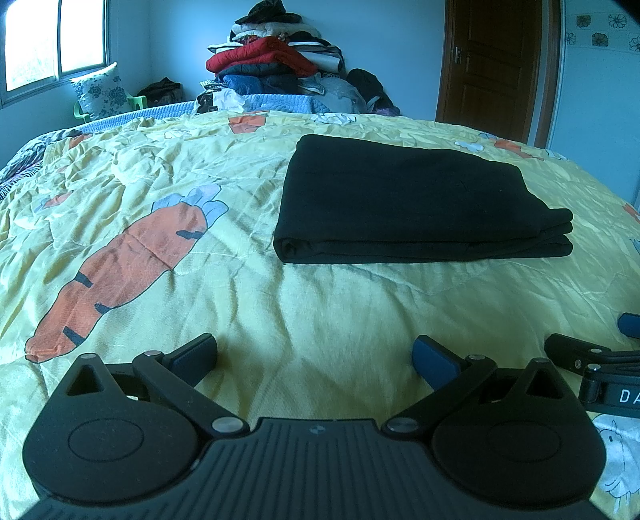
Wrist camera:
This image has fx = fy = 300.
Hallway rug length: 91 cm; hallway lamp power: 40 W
> Tell me the distance from the viewpoint to the spot at (x=121, y=277). Answer in cm.
Approx. 18.6 cm
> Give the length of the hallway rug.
91 cm
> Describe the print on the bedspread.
It has large orange carrots with blue tops printed on a pale yellow background.
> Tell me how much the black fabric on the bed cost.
The photo can't show what the black fabric cost, so I can't tell.
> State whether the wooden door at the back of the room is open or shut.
Shut
